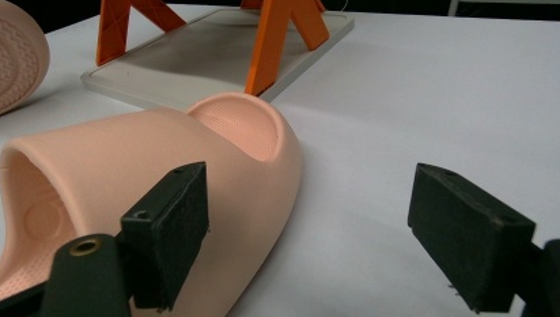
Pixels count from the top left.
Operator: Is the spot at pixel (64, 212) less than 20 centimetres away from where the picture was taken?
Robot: Yep.
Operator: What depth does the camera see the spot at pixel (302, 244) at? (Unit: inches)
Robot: 6.1 inches.
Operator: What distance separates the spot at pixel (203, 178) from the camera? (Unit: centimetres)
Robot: 8.8 centimetres.
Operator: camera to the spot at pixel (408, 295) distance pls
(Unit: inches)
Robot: 5.1 inches.
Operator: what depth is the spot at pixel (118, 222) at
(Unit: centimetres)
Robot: 9.5 centimetres.
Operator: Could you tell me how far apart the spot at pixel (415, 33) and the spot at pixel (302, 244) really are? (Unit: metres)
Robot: 0.299 metres.
